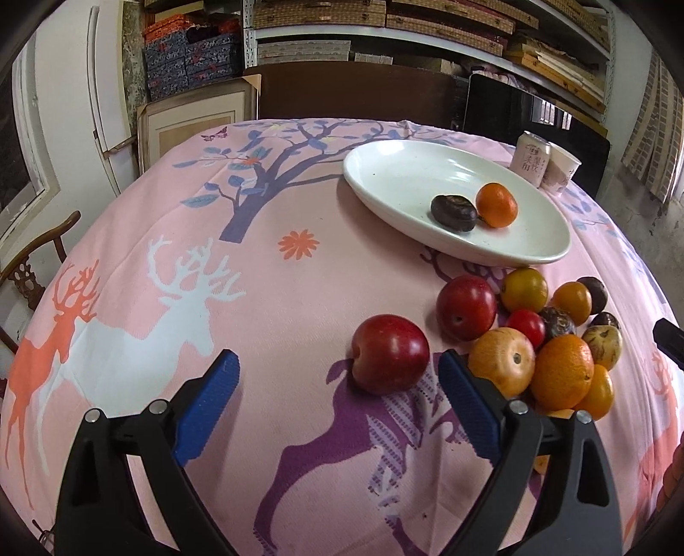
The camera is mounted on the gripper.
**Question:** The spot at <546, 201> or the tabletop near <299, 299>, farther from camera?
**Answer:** spot at <546, 201>

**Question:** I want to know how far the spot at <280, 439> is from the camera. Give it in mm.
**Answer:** 112

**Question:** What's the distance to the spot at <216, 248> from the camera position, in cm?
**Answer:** 20.4

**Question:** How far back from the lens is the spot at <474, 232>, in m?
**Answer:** 0.218

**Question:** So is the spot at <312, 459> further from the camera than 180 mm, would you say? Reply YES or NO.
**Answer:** NO

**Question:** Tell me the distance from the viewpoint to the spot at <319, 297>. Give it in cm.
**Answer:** 17.4

